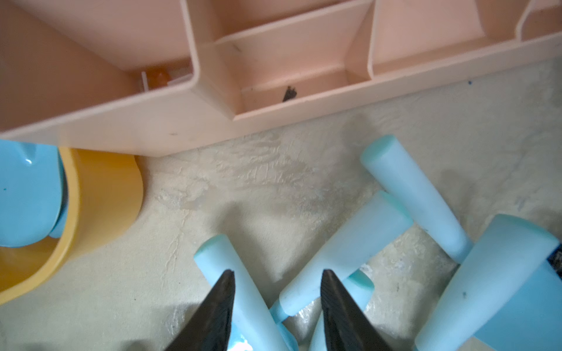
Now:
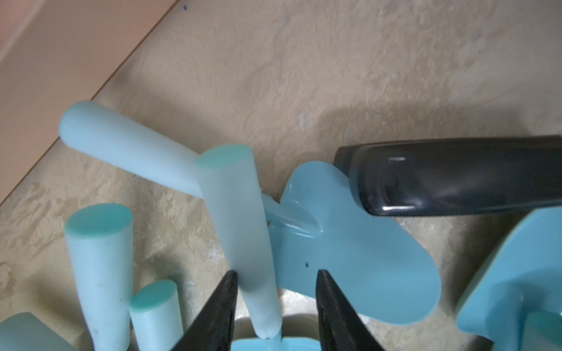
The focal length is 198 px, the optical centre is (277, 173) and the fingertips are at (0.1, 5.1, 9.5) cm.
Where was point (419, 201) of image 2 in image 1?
out of view
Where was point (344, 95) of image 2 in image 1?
[557, 203]
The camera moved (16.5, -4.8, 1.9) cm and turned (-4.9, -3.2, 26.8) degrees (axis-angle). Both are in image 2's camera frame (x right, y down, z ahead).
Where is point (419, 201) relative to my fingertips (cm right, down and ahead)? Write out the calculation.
In image 1: out of view, so can't triangulate
Depth ≈ 7.8 cm
Right of the camera = (x - centre x) × depth / focal length = (419 - 277) × 7.8 / 198 = 5.6 cm
Down from the camera = (y - centre y) × depth / focal length = (201 - 173) × 7.8 / 198 = 1.1 cm
Offset = (right, down, depth) - fingertips = (5.6, 1.1, 7.8) - (0.1, 5.1, 9.5) = (5.5, -4.0, -1.7) cm
If I closed now, would that point be between the fingertips? no
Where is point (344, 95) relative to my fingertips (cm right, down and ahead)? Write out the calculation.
In image 1: (557, 203)
Lens distortion: small
Without the rotation = (557, 203) rotated by (4.9, 3.2, -26.8) degrees = (576, 43)
Disparity in x = 576 - 344 = 232 px
Pixels from centre = 576 - 277 = 299 px
Depth = (focal length × move right - pixels from centre × move ahead) / disparity = (198 × 16.5 - 299 × 1.9) / 232 = (3267 - 568.1) / 232 = 2698.9 / 232 = 11.6 cm
Right of the camera ≈ 4.0 cm
Down from the camera ≈ -4.3 cm
Offset = (right, down, depth) - fingertips = (4.0, -4.3, 11.6) - (0.1, 5.1, 9.5) = (3.9, -9.4, 2.1) cm
If I closed now, would that point be between the fingertips? no
